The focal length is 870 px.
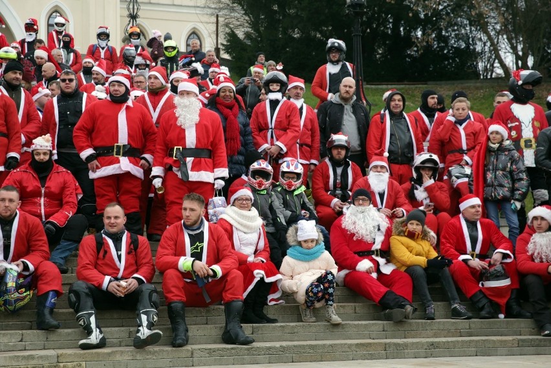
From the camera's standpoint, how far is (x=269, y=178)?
11.0 meters

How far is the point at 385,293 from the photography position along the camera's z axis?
1013 centimetres

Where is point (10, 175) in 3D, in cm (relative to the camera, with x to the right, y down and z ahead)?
(-307, -9, 1006)

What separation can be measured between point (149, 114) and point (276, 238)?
7.37ft

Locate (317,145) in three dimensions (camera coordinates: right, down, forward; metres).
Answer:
(0.61, -0.57, 12.84)

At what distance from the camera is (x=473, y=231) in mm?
10953

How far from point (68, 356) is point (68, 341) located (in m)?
0.47

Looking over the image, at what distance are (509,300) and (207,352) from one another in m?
4.08

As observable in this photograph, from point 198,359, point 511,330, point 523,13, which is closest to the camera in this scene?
point 198,359

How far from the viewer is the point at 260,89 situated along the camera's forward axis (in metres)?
17.0

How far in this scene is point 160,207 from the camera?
11.2m

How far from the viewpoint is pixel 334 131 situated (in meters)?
12.8

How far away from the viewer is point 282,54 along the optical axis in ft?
87.5

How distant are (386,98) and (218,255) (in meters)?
4.76

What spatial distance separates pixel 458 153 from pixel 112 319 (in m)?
5.92

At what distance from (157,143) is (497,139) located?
4598 mm

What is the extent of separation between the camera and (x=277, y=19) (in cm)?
2739

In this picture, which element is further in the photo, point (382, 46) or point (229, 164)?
point (382, 46)

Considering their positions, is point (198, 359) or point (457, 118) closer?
point (198, 359)

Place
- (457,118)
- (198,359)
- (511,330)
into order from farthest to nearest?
(457,118) → (511,330) → (198,359)

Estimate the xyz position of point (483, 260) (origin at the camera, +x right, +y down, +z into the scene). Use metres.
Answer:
(2.63, 0.96, 11.00)

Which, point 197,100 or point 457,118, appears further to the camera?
point 457,118

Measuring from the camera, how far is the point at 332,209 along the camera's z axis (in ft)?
38.5
